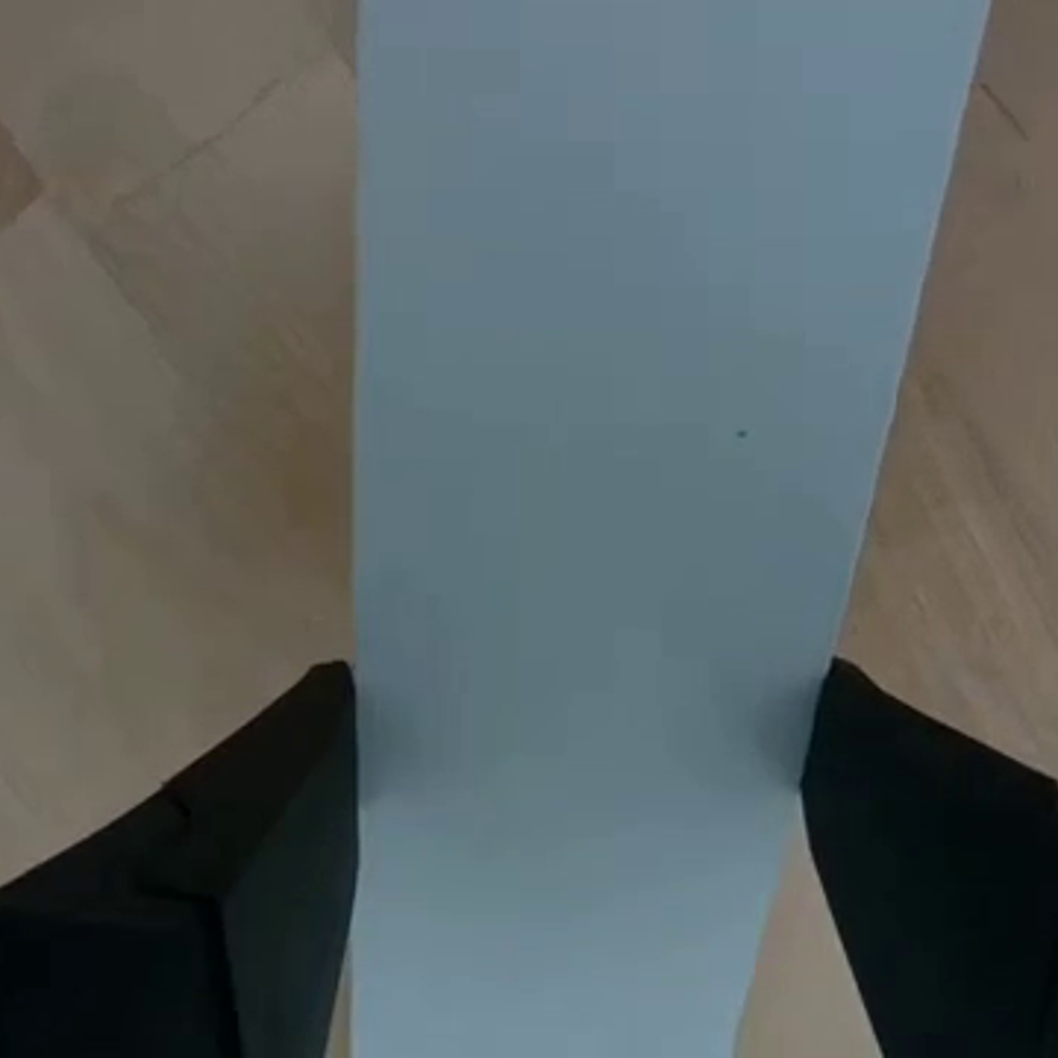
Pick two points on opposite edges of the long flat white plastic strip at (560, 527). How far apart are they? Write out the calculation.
Real size ≈ 4.8 cm
Edges: (353, 526), (862, 530)
Size in the image = √((862 − 353)² + (530 − 526)²) = 509 px
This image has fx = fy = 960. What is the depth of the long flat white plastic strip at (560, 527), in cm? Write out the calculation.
Depth = focal length × real size / size in the image = 960 × 4.8 / 509 = 9.1 cm
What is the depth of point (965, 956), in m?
0.069
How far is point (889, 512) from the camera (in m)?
0.146
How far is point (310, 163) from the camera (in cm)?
13.5
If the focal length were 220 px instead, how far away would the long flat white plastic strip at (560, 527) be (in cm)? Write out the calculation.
Depth = focal length × real size / size in the image = 220 × 4.8 / 509 = 2.1 cm
